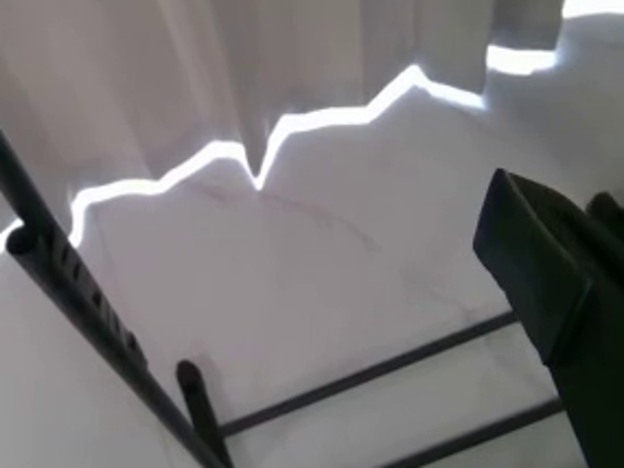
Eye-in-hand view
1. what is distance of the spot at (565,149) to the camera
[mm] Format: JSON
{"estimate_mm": 1324}
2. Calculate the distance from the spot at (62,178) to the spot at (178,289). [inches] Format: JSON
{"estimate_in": 11.7}
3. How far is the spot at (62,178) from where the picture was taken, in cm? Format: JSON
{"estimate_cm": 124.4}
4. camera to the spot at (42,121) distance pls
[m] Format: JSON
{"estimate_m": 1.117}
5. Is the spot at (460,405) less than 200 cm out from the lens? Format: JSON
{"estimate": true}
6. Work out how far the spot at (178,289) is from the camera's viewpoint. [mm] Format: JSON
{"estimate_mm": 1229}
